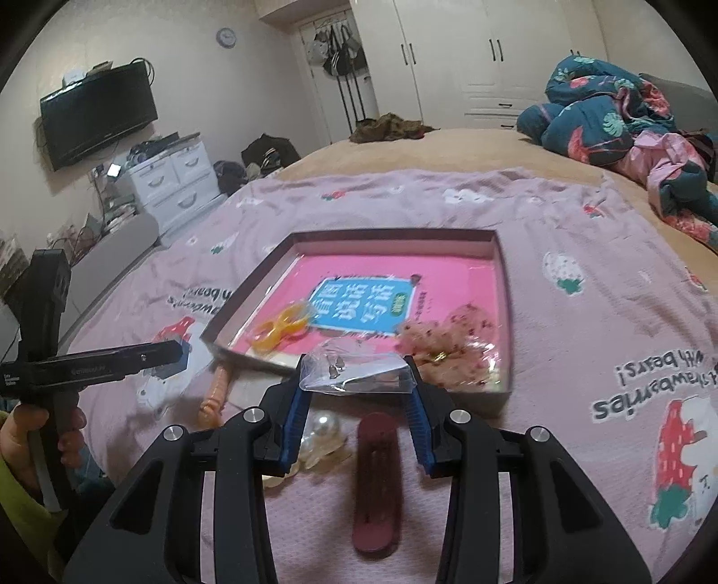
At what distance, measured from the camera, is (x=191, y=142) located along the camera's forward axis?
4.090ft

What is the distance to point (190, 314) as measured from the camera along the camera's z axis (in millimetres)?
369

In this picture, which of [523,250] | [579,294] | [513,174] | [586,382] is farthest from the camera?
[513,174]

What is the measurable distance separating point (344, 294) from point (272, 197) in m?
0.486

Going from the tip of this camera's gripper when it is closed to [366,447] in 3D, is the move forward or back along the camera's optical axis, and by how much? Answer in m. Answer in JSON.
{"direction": "forward", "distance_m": 0.053}

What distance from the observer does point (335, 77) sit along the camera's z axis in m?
2.550

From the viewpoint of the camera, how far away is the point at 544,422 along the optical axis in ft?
0.518

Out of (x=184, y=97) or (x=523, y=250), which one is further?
(x=184, y=97)

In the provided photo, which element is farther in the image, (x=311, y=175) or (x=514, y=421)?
(x=311, y=175)

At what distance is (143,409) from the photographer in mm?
234

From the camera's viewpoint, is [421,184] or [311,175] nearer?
[421,184]

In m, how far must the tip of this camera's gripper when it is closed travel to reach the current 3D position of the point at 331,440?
0.081

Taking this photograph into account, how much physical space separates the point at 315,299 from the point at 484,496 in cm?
30.6

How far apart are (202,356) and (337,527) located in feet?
0.834

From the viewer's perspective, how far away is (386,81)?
1.993m

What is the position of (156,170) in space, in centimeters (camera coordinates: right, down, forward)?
(-107.9, -66.9, 108.4)

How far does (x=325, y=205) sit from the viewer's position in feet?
1.837

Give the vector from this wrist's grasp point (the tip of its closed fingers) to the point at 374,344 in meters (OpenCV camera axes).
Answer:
(0.016, 0.012, 0.137)

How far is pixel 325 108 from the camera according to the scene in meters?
2.866

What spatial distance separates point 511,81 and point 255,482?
2813mm

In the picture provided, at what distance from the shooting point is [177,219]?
1.259 m

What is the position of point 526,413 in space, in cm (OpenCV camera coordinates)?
(13.2, 9.2, 17.1)

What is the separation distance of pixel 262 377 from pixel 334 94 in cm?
353.4

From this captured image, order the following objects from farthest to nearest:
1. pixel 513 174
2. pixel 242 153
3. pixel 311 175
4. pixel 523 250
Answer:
1. pixel 242 153
2. pixel 311 175
3. pixel 513 174
4. pixel 523 250

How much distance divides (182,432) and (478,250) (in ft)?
1.169

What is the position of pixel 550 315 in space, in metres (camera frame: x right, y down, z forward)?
(0.197, 0.021, 0.229)

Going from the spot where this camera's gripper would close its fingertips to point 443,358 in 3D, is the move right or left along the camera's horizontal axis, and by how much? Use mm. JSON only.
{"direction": "right", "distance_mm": 69}
